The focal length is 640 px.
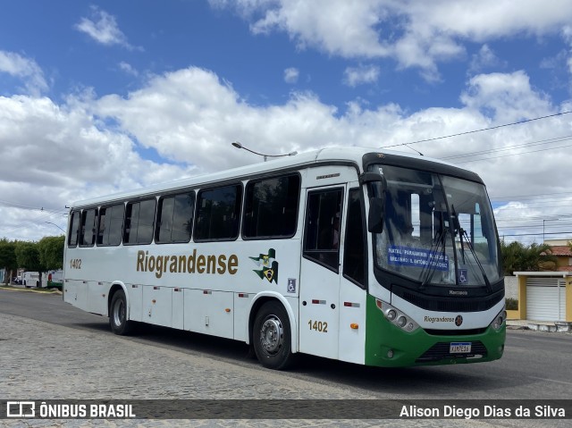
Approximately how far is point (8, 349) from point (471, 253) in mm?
8137

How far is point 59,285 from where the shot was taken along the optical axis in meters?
71.5

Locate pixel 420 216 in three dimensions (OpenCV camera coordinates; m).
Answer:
(1.85, 0.04, 8.88)

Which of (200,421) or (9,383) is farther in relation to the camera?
(9,383)

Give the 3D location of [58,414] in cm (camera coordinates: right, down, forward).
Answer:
(-229, 201, 648)

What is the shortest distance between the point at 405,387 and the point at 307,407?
247 centimetres

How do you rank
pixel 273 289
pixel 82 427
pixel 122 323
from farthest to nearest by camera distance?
pixel 122 323, pixel 273 289, pixel 82 427

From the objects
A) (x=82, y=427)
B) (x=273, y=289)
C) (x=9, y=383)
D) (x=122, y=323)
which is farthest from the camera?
(x=122, y=323)

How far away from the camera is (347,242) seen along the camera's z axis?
891cm

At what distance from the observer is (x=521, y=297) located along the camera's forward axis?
34406 millimetres

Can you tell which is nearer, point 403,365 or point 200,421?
point 200,421

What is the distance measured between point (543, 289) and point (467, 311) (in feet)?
89.9

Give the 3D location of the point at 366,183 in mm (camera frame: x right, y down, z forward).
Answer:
(1100, -413, 8758)

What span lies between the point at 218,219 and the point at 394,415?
602 cm

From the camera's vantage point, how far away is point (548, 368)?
11.4 m

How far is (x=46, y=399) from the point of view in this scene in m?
7.09

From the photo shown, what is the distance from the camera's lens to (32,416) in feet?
20.9

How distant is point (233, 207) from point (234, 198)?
0.16m

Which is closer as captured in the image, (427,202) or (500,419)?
(500,419)

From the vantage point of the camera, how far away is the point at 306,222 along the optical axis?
9.77 meters

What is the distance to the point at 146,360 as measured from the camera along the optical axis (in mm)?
10477

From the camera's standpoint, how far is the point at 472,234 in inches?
367

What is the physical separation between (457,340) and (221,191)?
5.33 m
